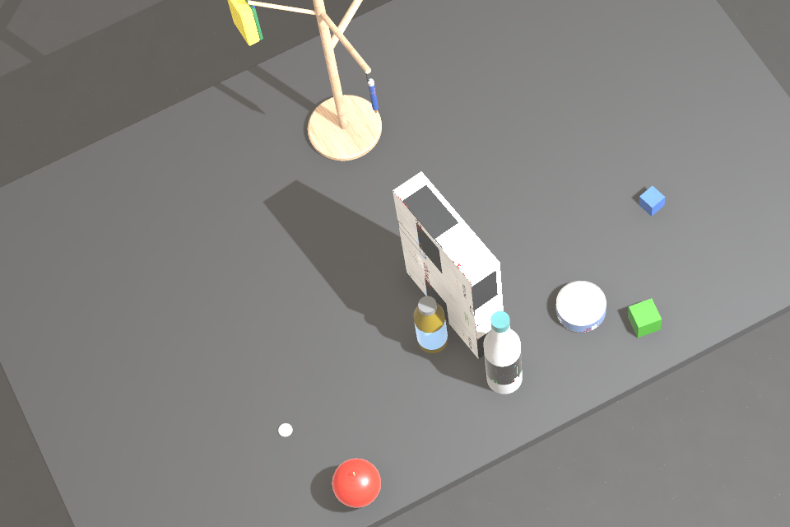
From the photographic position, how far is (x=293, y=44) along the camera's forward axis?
4.22 meters

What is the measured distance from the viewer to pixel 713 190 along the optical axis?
3152mm

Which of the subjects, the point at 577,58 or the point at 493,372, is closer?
the point at 493,372

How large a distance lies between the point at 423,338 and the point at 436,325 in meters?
0.05

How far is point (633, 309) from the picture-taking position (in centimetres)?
301.5

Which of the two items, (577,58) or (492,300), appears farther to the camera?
(577,58)

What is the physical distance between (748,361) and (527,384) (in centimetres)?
91.2

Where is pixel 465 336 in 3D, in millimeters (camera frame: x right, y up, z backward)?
(119, -123, -3028)

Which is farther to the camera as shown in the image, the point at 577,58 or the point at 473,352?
the point at 577,58

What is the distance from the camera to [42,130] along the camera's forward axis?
4174 millimetres

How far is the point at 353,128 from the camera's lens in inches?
128.19

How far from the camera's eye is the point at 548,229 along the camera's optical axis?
3145 mm

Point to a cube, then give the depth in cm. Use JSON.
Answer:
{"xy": [644, 318], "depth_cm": 300.6}

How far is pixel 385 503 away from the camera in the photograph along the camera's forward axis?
2.94m

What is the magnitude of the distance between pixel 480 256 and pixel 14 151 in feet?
5.61

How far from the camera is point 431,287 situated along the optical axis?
3.03 metres

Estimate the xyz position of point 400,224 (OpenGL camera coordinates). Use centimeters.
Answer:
(0.9, 6.4, -295.9)

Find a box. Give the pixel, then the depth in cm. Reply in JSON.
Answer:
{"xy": [448, 260], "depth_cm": 281.9}

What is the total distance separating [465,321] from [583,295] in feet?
0.73
